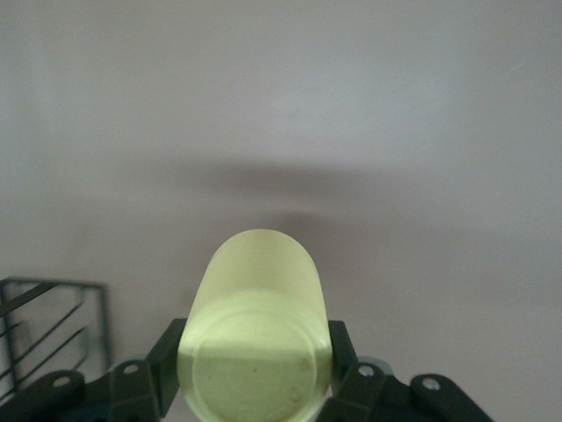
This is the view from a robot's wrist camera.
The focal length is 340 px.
The yellow cup at <255, 344> sits 4.7 in from the camera.
Relative to the camera, point <68, 165> sits at a depth of 14.7 in.
From the yellow cup at <255, 344> to point <353, 250> it is 10.3 in.
Looking through the camera, point <205, 351> is about 4.7 in away.
From the viewpoint of this photo, point <496, 144> is 13.0 in away.
Measured from the camera, the farther of point <345, 378> and point <313, 79> is point <313, 79>.
